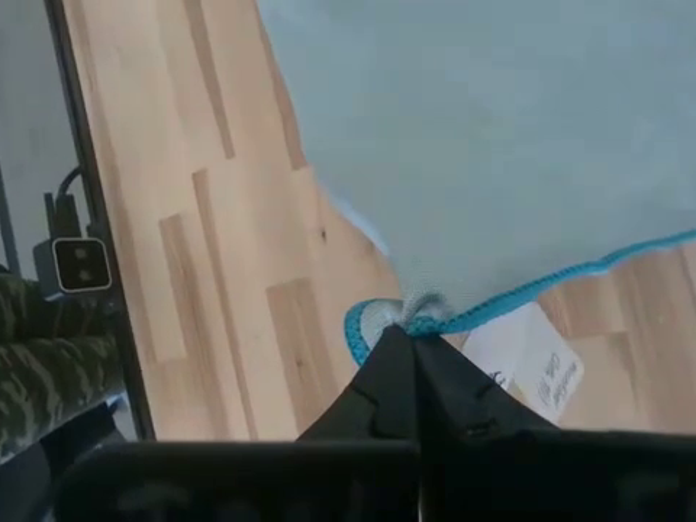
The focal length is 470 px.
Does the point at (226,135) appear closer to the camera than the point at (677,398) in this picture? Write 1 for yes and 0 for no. 0
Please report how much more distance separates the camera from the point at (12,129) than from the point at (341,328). 1280 millimeters
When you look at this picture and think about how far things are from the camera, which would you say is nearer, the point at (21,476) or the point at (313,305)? the point at (313,305)
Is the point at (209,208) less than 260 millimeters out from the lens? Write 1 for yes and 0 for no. 0
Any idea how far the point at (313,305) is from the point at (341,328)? 26 millimeters
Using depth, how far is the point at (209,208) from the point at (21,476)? 750 millimeters
